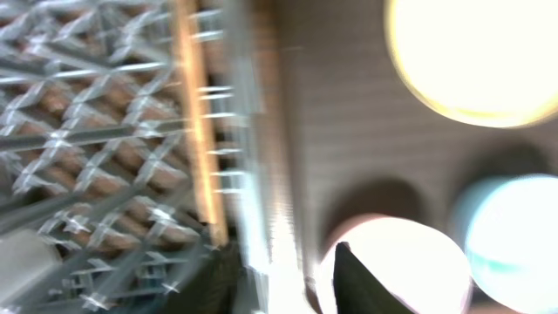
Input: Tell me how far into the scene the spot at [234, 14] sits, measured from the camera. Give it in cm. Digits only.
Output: 18.7
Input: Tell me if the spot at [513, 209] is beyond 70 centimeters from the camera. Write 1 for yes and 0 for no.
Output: 0
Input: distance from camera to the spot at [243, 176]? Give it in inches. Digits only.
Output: 6.6
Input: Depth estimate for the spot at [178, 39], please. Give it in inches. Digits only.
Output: 9.0
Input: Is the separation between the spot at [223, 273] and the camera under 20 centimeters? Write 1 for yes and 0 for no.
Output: 1
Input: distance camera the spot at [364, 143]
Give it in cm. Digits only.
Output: 26.4
